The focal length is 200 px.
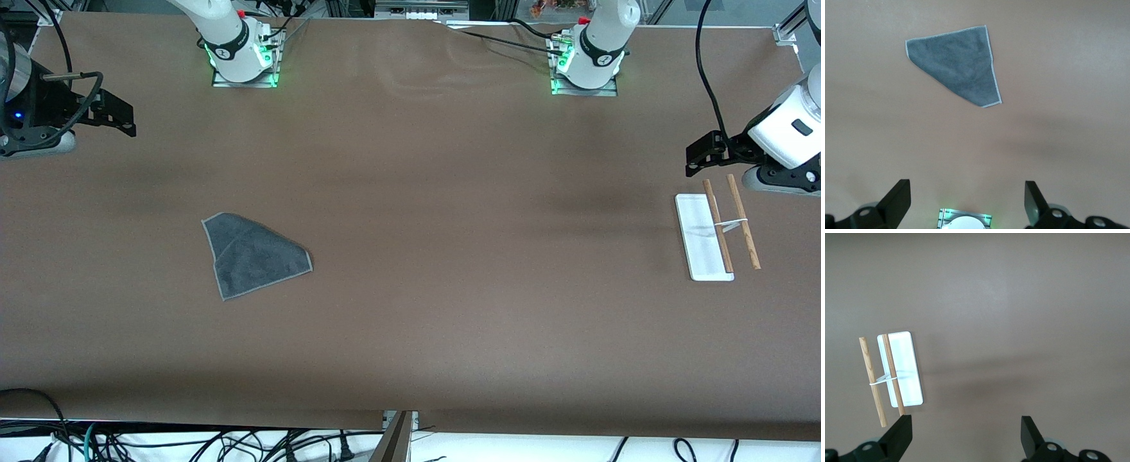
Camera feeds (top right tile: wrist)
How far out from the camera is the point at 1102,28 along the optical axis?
0.539 metres

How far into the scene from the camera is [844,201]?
713 mm

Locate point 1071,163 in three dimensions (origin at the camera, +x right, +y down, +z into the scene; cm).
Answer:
(32.5, 17.0, 65.9)

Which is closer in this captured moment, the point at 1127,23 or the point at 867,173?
the point at 1127,23

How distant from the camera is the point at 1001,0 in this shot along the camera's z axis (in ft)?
1.721

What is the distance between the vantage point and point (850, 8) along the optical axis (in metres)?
0.536

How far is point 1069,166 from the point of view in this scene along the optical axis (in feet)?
2.171

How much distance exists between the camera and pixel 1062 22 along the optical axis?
0.537m

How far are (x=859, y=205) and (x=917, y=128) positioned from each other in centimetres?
38.4

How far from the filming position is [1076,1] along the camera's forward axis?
0.521 metres

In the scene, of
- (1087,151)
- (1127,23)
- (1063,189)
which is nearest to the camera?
(1127,23)

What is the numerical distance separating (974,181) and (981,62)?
0.407 meters

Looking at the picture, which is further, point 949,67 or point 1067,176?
point 1067,176

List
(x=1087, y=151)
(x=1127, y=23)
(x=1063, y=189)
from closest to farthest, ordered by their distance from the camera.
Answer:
(x=1127, y=23), (x=1087, y=151), (x=1063, y=189)

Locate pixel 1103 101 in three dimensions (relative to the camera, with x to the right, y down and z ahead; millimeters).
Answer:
(395, -39, 598)

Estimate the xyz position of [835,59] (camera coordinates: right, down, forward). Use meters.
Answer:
(-0.416, -0.162, 0.574)

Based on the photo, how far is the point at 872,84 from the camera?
1.947ft

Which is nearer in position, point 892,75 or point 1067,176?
point 892,75

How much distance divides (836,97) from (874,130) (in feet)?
0.487

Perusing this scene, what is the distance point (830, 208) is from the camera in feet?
2.366

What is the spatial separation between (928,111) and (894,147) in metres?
0.172

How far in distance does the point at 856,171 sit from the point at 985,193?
1.493ft

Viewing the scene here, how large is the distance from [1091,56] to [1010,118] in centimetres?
29.8
